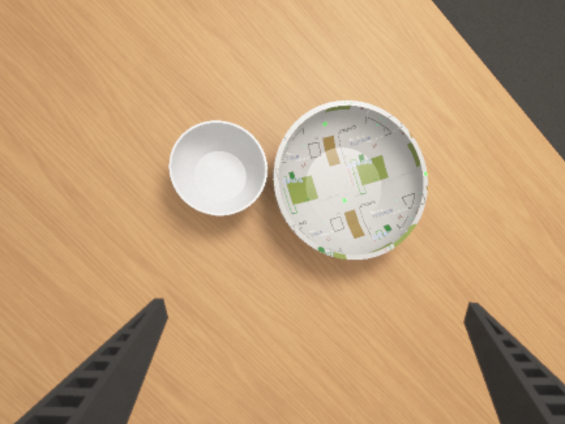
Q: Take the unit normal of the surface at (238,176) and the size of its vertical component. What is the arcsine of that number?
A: 90°
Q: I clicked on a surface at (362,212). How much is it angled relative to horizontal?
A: 1°
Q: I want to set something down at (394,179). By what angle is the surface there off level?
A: 29°
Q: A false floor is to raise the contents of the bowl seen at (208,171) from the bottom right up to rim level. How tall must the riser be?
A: 3.5 centimeters
